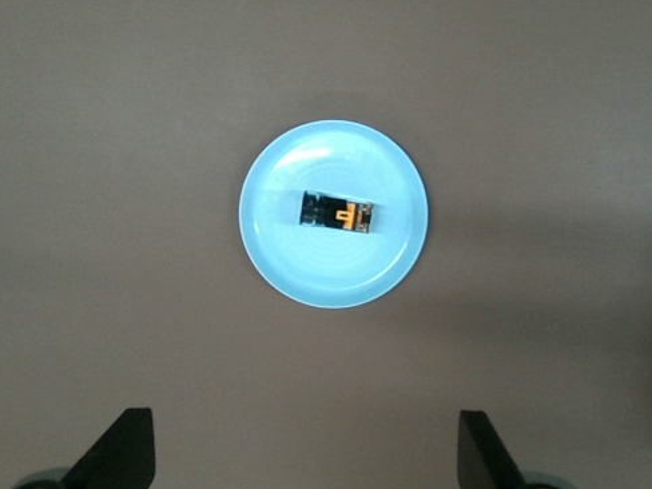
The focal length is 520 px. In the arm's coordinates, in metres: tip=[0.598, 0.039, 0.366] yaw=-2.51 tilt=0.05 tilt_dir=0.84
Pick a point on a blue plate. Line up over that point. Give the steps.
Blue plate: pixel (326, 267)
Spot straight below the gripper: (348, 268)
Offset right in the picture ≈ -0.022 m
Offset up in the picture ≈ 0.000 m
Picture right, in the arm's axes = (cos(yaw), sin(yaw)) = (cos(-2.51), sin(-2.51)) = (-0.807, -0.590)
Picture up, in the arm's axes = (-sin(yaw), cos(yaw)) = (0.590, -0.807)
Move = offset right · picture right + offset up · picture up = -0.022 · (-0.807, -0.590) + 0.000 · (0.590, -0.807) = (0.018, 0.013) m
Goal = tip + move = (0.598, 0.039) + (0.018, 0.013) = (0.616, 0.052) m
Distance to move = √(0.018² + 0.013²) = 0.022 m
Lined up already (within 0.02 m)? 0.022 ≥ 0.02, so no
